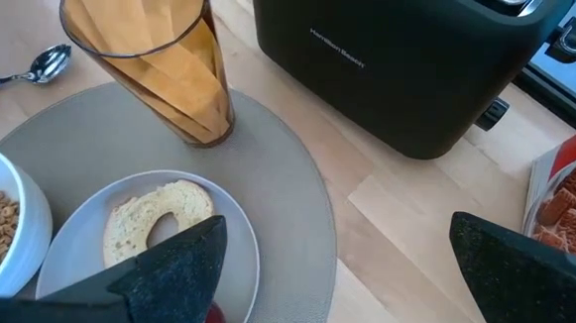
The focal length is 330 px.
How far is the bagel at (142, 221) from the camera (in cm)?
28.6
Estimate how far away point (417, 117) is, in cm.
26.5
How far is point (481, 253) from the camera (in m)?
0.093
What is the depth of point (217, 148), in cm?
34.1
